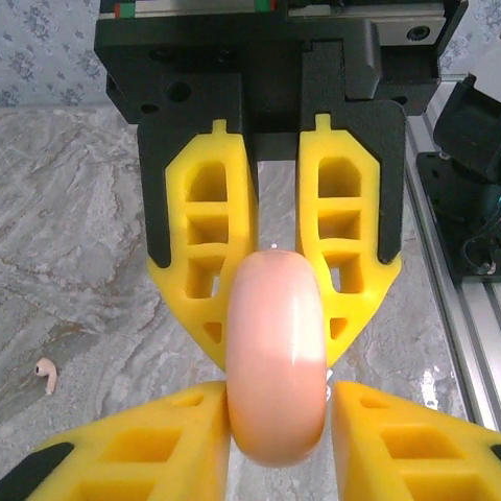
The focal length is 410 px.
the pink case physical width: 0.7 inches
the pink case tip-to-tip length: 1.6 inches
camera range to the pink case: 2.8 inches
